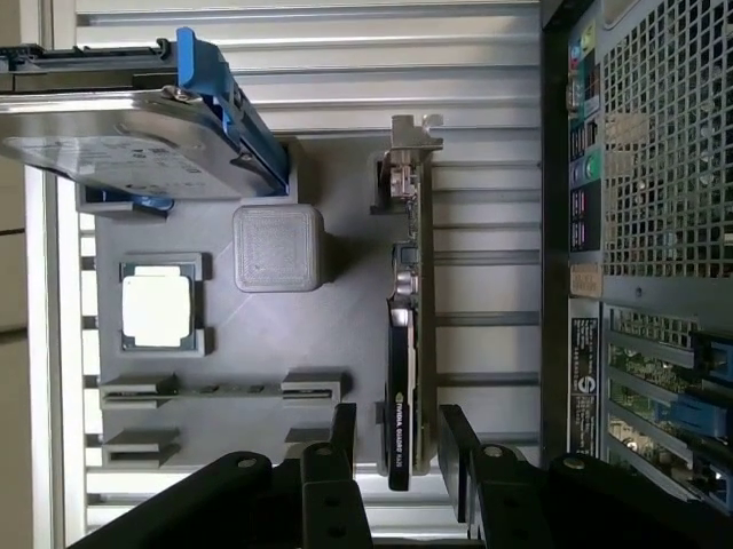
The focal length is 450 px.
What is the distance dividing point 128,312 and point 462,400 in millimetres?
215

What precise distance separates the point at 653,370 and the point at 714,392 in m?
0.069

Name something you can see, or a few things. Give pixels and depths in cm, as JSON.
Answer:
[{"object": "square processor chip", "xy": [158, 311], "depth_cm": 27.4}, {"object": "grey cube", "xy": [280, 246], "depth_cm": 14.8}, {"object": "case wall", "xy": [572, 230], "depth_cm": 26.4}, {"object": "gpu", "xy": [408, 309], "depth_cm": 21.5}]

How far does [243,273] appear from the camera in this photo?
149 mm

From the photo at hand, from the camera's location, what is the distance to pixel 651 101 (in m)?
0.186

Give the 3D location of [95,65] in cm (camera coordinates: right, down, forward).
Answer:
(-8.4, -6.6, 13.9)

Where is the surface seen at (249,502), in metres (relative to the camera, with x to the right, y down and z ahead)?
(-0.026, 0.049, 0.099)

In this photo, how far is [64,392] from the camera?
29.8 centimetres

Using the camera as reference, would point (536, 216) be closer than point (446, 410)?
No

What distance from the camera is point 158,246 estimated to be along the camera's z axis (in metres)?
0.287

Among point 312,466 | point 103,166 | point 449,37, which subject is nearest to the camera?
point 312,466

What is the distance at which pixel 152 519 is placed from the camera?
83 mm

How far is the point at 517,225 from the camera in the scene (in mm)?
289

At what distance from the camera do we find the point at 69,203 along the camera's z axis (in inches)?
11.63

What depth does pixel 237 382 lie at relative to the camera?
0.289 metres

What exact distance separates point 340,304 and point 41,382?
20.8cm

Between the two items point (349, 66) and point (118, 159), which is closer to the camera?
point (118, 159)

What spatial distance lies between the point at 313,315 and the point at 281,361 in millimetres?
36
